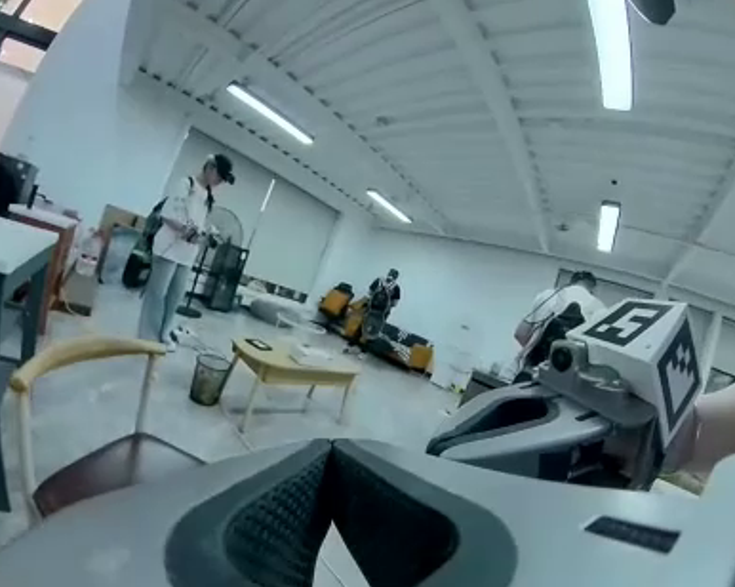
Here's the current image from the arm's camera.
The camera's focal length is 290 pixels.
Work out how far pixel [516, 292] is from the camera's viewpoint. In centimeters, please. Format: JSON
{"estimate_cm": 470.8}
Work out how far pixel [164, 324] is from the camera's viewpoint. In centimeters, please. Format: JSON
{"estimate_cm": 192.0}
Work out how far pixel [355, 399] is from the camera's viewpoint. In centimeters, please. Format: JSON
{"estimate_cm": 275.0}
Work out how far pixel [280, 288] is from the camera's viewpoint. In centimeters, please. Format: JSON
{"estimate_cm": 531.7}
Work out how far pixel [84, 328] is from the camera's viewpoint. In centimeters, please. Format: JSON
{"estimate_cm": 155.2}
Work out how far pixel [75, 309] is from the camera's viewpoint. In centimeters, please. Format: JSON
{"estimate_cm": 167.4}
